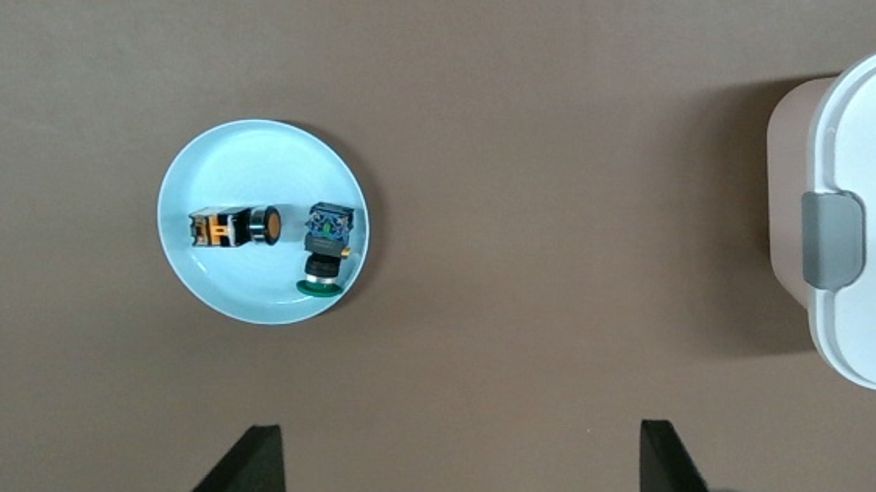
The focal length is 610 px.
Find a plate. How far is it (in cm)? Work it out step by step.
Position in the image: (254, 161)
Endpoints: (263, 120), (263, 323)
Apparent span = 323 - 120 = 203 px
Real span ≈ 18.3 cm
Depth = focal length * real span / apparent span = 610 * 18.3 / 203 = 55.0 cm
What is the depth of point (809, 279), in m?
0.407
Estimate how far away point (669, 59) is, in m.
0.515
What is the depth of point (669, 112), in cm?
52.4
